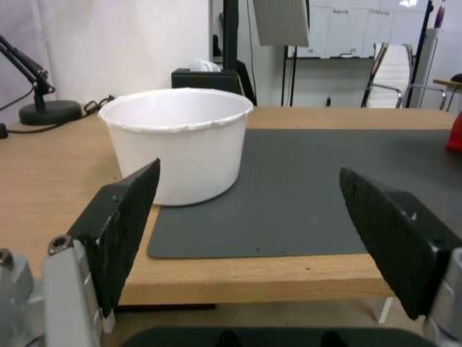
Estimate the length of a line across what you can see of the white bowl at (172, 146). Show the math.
Actual span ≈ 17.4 cm
Edge pixels: (115, 150), (242, 143)
Span in pixels = sqrt((242 - 115)^2 + (150 - 143)^2) = 127 px
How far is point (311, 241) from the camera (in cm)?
27.5
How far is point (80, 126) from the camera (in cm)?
60.4
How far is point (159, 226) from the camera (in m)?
0.289
